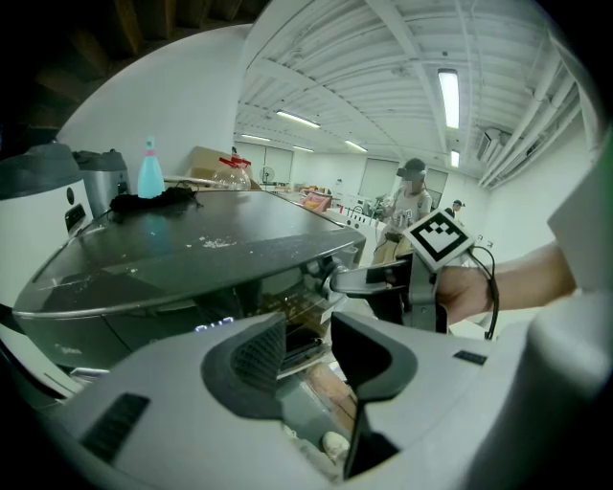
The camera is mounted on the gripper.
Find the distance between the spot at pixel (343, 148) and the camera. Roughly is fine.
16 ft
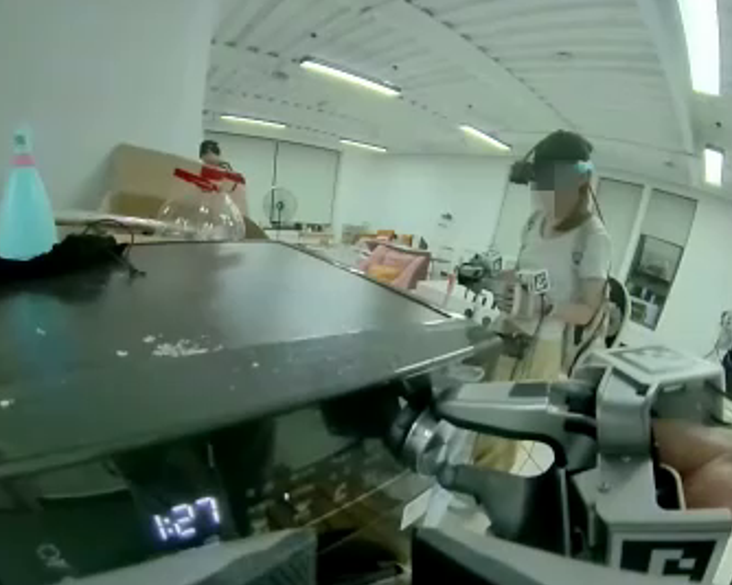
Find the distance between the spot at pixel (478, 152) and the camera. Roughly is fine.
18 ft
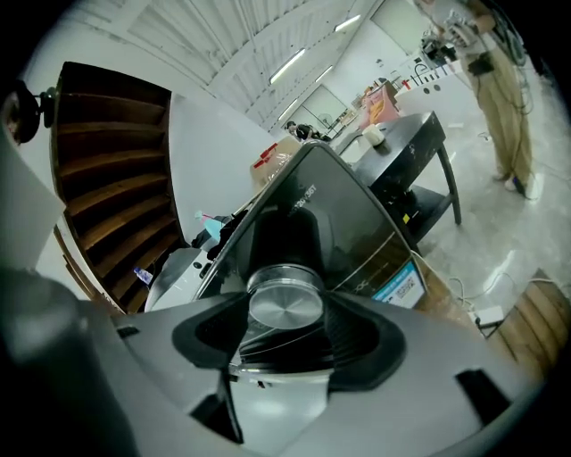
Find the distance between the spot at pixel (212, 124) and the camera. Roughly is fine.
4 ft
